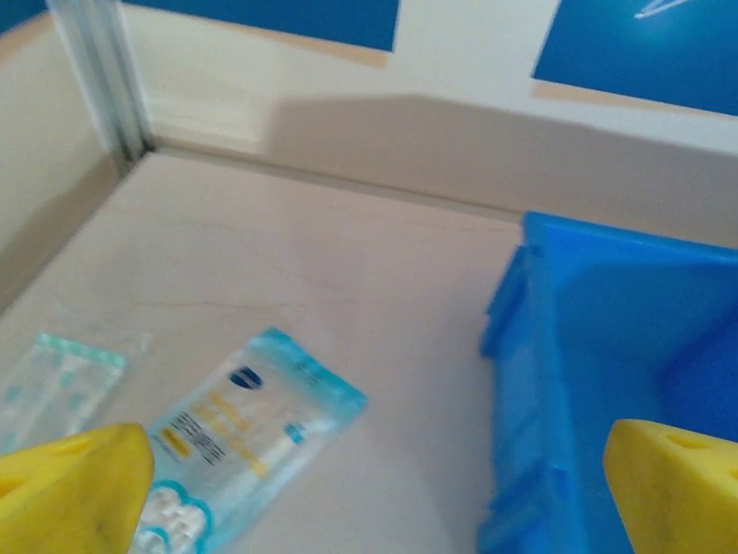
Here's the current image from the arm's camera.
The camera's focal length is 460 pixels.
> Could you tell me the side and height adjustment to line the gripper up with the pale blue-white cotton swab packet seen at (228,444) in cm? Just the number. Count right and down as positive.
[-8.7, 13.7]
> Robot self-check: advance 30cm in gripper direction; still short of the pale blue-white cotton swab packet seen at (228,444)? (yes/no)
No.
